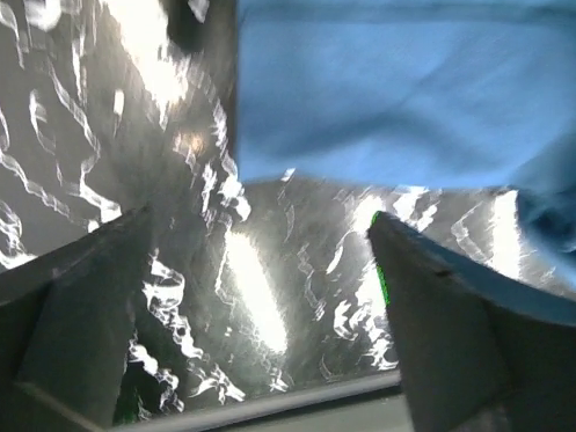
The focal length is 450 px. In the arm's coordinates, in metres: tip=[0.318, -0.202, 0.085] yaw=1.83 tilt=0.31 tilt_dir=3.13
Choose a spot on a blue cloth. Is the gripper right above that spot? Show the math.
Blue cloth: at (439, 27)
Going straight down, the gripper lands at: (250, 119)
Gap right in the picture ≈ 0.080 m
Gap up in the picture ≈ 0.042 m
Picture right, in the arm's axes = (cos(yaw), sin(yaw)) = (cos(1.83), sin(1.83)) = (-0.256, 0.967)
Picture up, in the arm's axes = (-sin(yaw), cos(yaw)) = (-0.967, -0.256)
Move = gap right × picture right + gap up × picture up = 0.080 × (-0.256, 0.967) + 0.042 × (-0.967, -0.256) = (-0.061, 0.067) m
Goal = tip + move = (0.318, -0.202) + (-0.061, 0.067) = (0.257, -0.135) m
Length of the move = √((-0.061)² + 0.067²) = 0.091 m
Lined up (within 0.02 m)? 0.091 ≥ 0.02, so no
